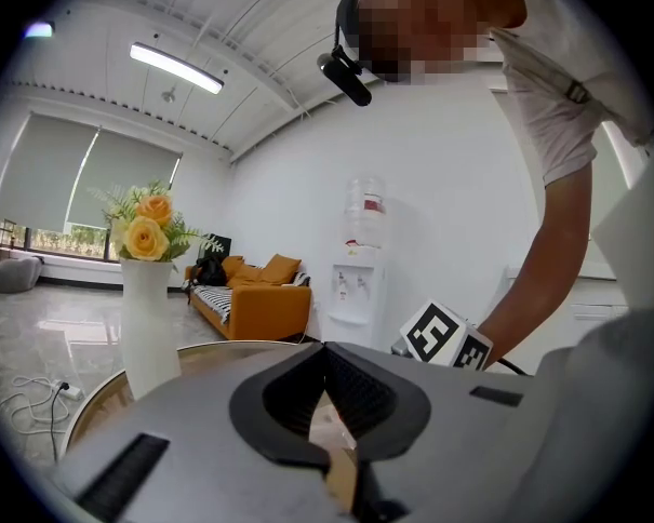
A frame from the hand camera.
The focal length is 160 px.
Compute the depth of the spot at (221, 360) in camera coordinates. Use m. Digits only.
0.37
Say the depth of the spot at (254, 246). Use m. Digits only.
2.05
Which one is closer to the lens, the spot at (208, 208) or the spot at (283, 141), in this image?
spot at (283, 141)
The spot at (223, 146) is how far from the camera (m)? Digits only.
2.65
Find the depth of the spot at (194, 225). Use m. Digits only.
2.55
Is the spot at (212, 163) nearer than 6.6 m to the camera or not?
Yes.
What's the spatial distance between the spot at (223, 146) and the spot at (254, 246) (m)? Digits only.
2.62
